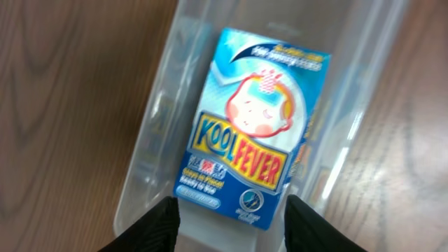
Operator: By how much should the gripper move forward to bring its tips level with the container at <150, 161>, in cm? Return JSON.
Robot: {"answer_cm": 15.1}
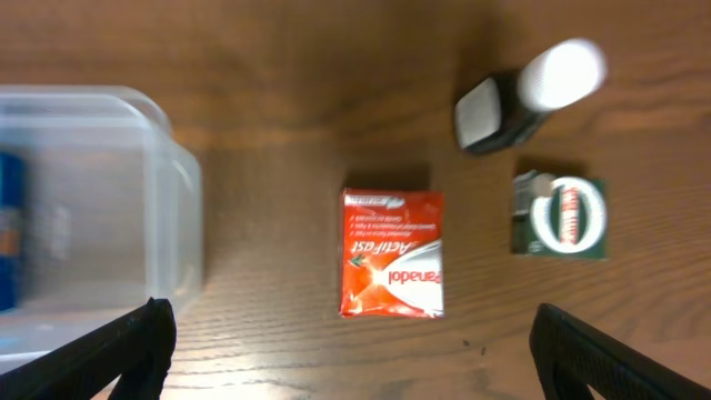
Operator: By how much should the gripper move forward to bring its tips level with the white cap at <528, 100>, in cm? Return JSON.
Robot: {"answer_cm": 12.9}
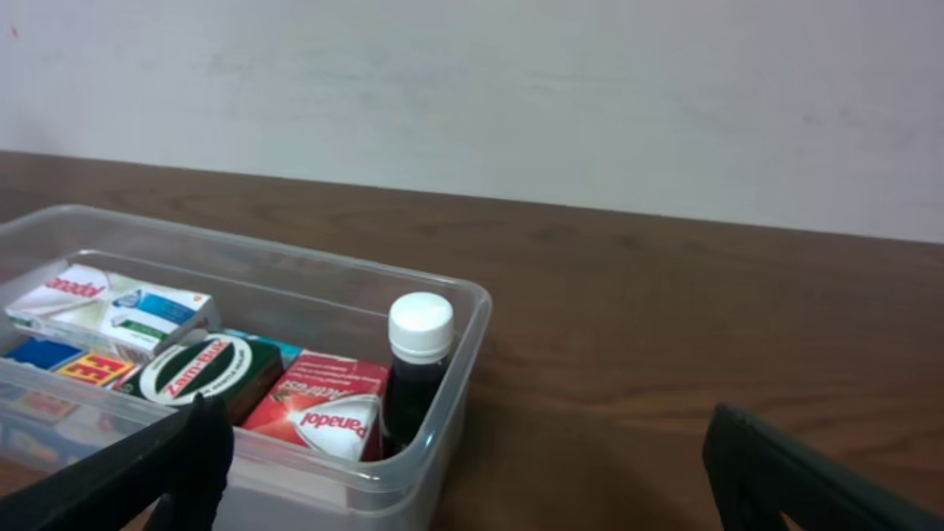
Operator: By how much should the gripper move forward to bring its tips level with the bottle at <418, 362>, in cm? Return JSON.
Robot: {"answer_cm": 10.3}
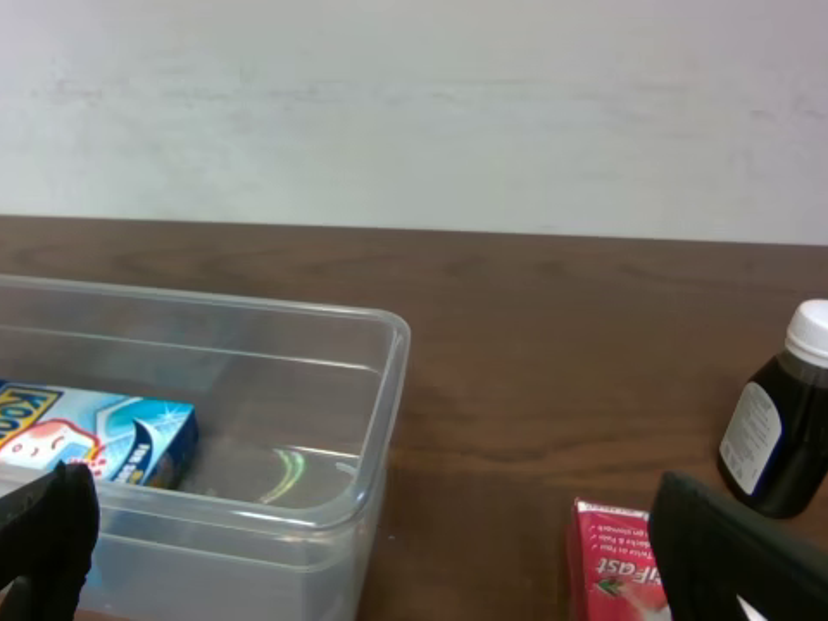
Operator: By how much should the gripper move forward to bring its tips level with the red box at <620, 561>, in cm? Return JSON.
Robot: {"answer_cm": 9.7}
